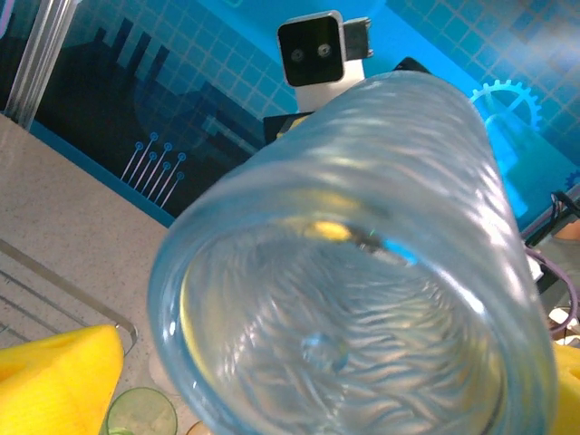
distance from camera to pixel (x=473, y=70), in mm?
635
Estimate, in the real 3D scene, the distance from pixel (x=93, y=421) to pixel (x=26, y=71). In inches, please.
34.5
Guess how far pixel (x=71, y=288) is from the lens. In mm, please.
507
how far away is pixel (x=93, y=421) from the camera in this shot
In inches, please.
3.3
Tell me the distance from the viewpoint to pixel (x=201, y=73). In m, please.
0.703
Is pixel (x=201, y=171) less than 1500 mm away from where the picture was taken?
yes
